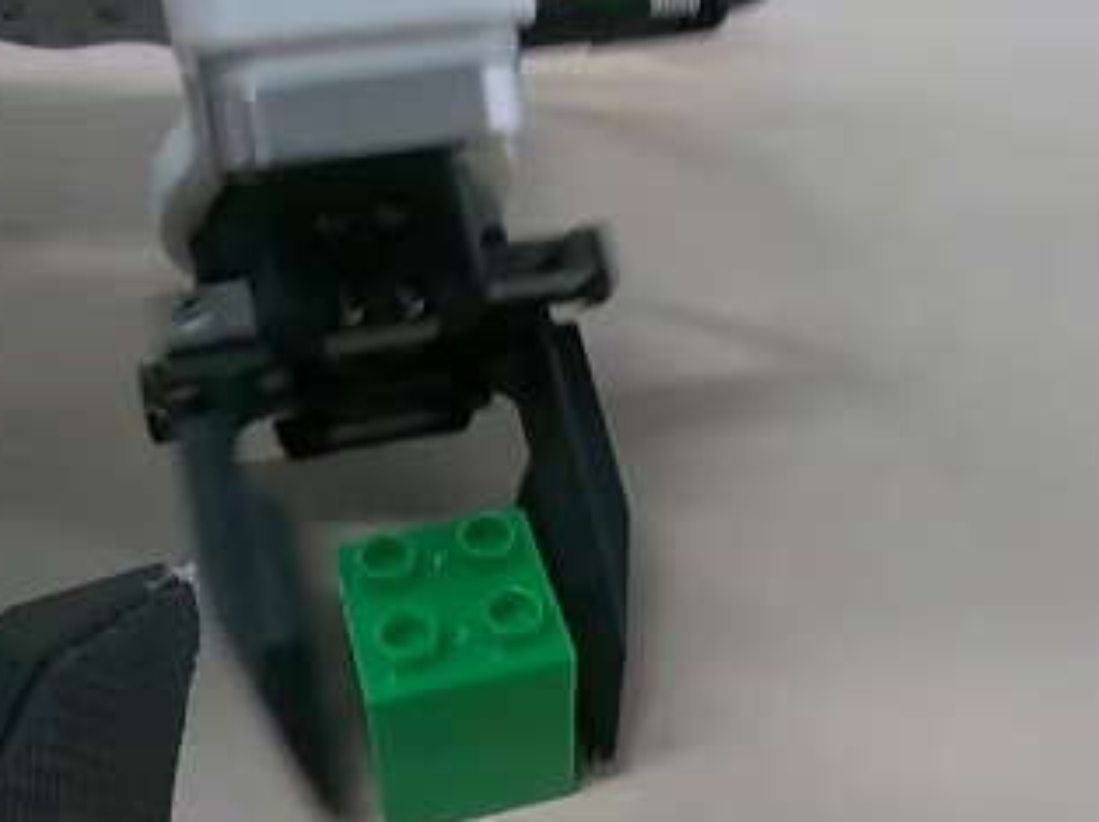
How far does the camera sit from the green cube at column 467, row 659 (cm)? Somewhere near 19.5 centimetres.
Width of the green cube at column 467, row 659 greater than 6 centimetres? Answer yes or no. No
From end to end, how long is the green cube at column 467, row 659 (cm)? It comes to about 4.5 centimetres.
